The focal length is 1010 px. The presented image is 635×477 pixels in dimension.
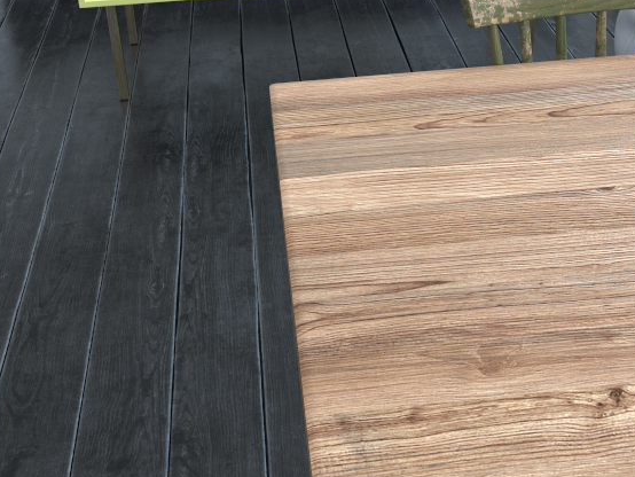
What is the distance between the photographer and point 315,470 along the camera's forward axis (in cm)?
87

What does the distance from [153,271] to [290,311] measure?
35 cm

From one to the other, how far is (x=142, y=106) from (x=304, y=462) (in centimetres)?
149

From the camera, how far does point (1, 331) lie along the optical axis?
7.12 ft

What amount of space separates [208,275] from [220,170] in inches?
18.1

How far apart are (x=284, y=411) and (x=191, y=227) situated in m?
0.67

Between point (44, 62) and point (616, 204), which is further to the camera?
point (44, 62)

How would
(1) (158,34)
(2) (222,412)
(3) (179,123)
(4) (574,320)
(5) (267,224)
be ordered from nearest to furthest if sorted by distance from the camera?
(4) (574,320), (2) (222,412), (5) (267,224), (3) (179,123), (1) (158,34)

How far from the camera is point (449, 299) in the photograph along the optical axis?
105 centimetres

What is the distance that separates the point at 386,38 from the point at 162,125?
2.90ft

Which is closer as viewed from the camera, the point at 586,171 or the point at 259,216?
the point at 586,171

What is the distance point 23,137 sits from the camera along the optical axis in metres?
2.88

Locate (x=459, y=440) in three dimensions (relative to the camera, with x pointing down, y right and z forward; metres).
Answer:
(0.17, 0.12, 0.89)

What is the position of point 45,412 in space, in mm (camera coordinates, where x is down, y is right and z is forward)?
(325, -515, 1969)

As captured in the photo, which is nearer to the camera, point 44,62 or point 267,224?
point 267,224

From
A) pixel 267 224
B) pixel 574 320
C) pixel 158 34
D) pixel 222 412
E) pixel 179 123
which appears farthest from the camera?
pixel 158 34

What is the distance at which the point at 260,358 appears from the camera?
2.09 m

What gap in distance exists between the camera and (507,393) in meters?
0.93

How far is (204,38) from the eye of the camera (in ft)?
11.2

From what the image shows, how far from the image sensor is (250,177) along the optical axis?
268 cm

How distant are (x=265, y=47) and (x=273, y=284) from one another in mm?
1295

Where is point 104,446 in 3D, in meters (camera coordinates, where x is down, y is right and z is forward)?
(0.37, -0.38, 1.89)

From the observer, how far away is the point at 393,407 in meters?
0.92
